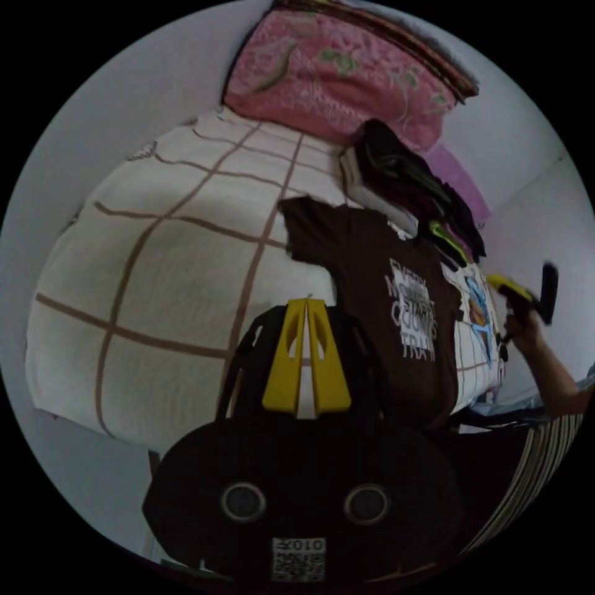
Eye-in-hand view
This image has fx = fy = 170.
The spot at (x=189, y=181) further away than the spot at (x=211, y=417)? Reply YES or NO. YES.
I want to know how far the spot at (x=295, y=188) is from the spot at (x=383, y=294). Round it. Don't use digits. Thirty-seven centimetres.
the depth at the spot at (x=383, y=294)? Round it. Don't use digits. Thirty-nine centimetres.
Of the two, the spot at (x=240, y=295) and the spot at (x=295, y=188), which is closest to the camera? The spot at (x=240, y=295).
quick check: the spot at (x=271, y=156) or the spot at (x=148, y=288) closer to cam? The spot at (x=148, y=288).
If I drew a straight line from the spot at (x=211, y=417) to the spot at (x=189, y=181), how long would it be? Round it. Don't use digits. Forty-nine centimetres.
Now find how far the spot at (x=148, y=288) is from the spot at (x=240, y=295). Round it. Don't use digits. Sixteen centimetres.
